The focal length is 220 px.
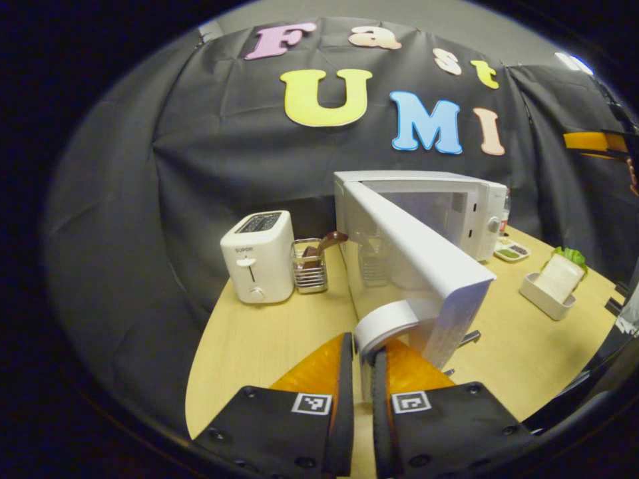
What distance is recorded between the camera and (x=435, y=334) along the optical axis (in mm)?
95

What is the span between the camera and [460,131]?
0.691 meters

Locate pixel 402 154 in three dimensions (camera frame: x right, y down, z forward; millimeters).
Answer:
(310, -386, 726)

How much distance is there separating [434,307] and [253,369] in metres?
0.335

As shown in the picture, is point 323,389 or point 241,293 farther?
point 241,293

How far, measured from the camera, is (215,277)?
31.34 inches

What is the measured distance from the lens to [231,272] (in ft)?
1.388

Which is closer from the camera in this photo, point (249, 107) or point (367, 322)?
point (367, 322)

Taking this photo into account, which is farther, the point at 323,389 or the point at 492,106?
the point at 492,106

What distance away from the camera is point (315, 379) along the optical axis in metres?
0.082

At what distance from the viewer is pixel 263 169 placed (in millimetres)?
674

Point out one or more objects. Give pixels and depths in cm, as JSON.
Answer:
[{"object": "toaster", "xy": [258, 256], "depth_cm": 40.8}, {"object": "door handle", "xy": [387, 324], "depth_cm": 11.1}, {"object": "table", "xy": [245, 346], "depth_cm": 33.8}, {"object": "rack", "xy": [310, 269], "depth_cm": 48.4}, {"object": "microwave", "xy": [458, 212], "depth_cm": 49.6}]

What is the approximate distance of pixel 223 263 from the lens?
30.68 inches

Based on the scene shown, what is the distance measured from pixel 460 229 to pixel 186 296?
3.516 feet

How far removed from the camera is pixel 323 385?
3.03 inches

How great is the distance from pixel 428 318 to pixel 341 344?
5.7 centimetres

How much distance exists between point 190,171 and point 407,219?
751 millimetres

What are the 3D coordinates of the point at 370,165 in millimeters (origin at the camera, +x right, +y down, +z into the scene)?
(179, -311, 728)
